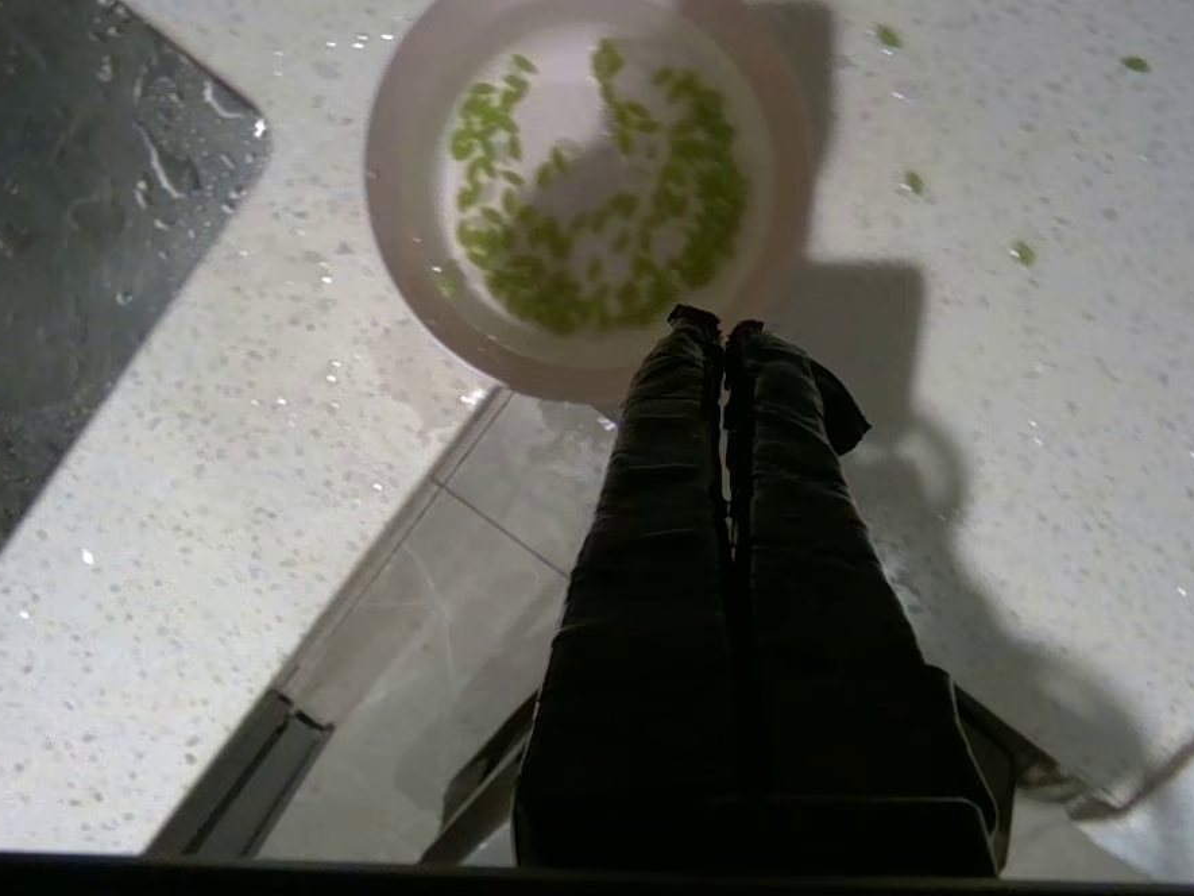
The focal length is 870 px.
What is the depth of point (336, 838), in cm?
33.8
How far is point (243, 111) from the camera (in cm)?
28.6
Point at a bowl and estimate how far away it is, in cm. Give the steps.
Location: (571, 0)
Opposite edges: (390, 273), (781, 48)
Span in the image = √((781 - 390)² + (273 - 48)²) = 451 px
Actual span ≈ 13.5 cm
Depth = focal length · actual span / span in the image = 870 · 13.5 / 451 = 26.0 cm
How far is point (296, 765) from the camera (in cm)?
32.7
